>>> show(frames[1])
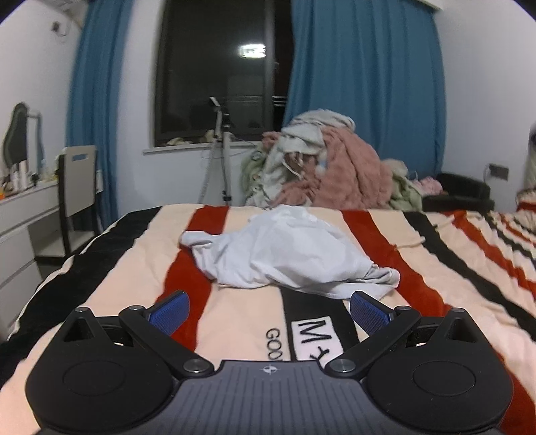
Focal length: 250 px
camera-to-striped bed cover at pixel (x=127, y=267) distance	38.9 centimetres
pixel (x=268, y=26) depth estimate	146.6 centimetres
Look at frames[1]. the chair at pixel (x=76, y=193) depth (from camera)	99.8 centimetres
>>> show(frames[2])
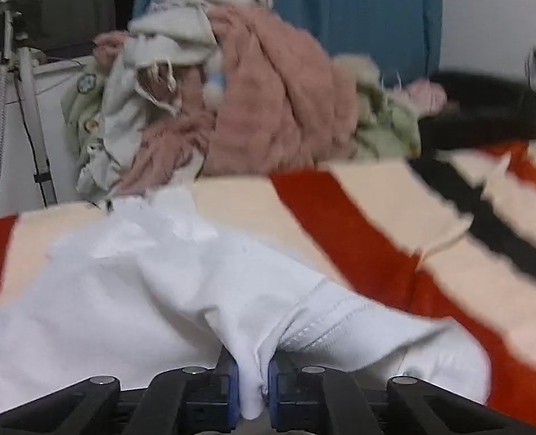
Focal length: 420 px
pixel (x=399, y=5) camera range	171.0 centimetres
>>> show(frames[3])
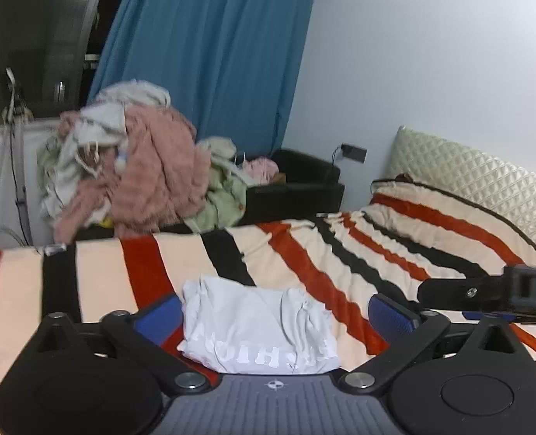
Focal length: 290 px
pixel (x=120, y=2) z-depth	114.6 centimetres
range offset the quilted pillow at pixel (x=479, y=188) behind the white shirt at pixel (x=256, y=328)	51.8 centimetres
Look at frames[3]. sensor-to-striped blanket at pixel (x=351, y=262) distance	93.8 centimetres
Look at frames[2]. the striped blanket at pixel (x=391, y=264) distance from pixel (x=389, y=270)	1.3 centimetres
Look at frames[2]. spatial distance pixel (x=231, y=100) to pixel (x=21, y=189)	81.9 centimetres
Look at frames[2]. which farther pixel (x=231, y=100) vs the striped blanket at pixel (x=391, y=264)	pixel (x=231, y=100)
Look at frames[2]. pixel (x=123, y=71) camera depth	103.2 centimetres
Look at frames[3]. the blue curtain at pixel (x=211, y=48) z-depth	165.9 centimetres
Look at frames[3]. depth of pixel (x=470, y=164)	110.1 centimetres
